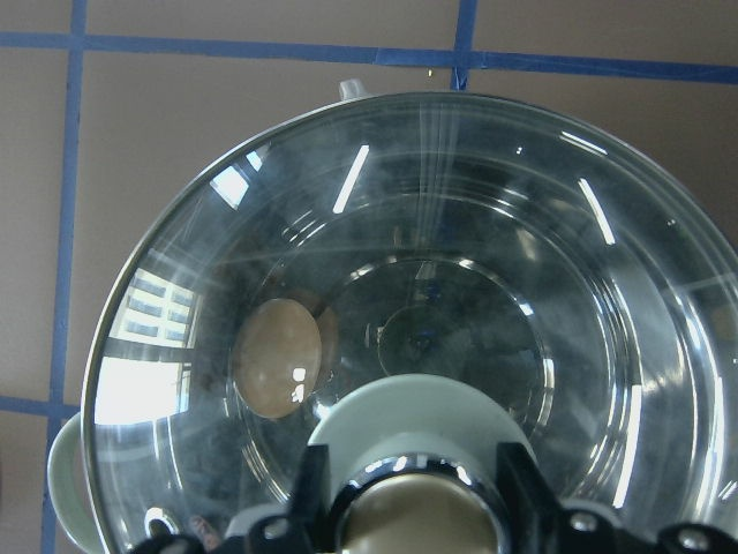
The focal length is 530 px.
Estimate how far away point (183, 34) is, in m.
0.328
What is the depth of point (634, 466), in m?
0.228
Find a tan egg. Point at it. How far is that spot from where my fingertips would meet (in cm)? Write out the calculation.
Where the fingertips would meet: at (412, 474), depth ≈ 16.0 cm
Tan egg: at (275, 357), depth ≈ 25.1 cm
Ahead = object depth − fingertip depth = 25.1 − 16.0 = 9.1 cm
Right of the fingertips ≈ -5.8 cm
Down from the fingertips ≈ -2.1 cm
Distance = √(ahead² + right² + down²) = √(9.1² + (-5.8)² + (-2.1)²) = 11.0 cm
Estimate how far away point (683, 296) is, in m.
0.193
